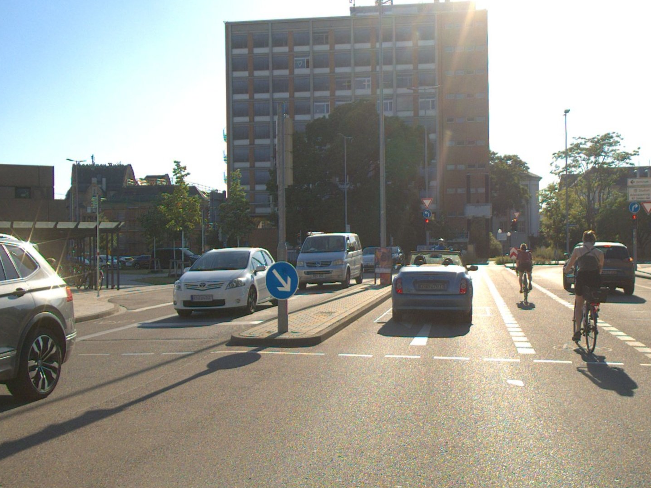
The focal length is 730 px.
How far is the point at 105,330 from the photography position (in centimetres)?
1469

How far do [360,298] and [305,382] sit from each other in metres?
11.0

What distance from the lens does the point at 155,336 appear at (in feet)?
43.6

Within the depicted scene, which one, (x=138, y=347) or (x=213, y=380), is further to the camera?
(x=138, y=347)

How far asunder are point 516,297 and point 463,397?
1488 centimetres

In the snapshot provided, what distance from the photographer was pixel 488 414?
670 centimetres

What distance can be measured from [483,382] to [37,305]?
15.9 feet

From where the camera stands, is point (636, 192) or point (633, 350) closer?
point (633, 350)

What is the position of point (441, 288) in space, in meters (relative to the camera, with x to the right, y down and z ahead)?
(2.26, 0.84, 14.22)

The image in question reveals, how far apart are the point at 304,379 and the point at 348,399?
1.20 m

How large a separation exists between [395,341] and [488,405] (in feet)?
15.2

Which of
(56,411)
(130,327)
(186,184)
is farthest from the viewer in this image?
(186,184)

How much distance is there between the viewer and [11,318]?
7191 mm

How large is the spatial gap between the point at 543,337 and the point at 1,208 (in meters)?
40.6

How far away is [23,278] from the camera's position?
7.79 metres

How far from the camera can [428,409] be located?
23.0ft

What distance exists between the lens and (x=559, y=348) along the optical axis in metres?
10.9

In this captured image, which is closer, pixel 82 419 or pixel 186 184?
pixel 82 419

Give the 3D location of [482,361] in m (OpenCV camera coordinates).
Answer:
(2.10, 1.50, 9.71)

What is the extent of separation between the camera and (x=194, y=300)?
16743 millimetres

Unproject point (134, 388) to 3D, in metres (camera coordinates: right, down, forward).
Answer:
(-2.09, 1.51, 8.16)

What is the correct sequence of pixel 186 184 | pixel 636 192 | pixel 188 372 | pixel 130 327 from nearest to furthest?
pixel 188 372, pixel 130 327, pixel 186 184, pixel 636 192

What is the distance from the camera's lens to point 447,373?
891 cm
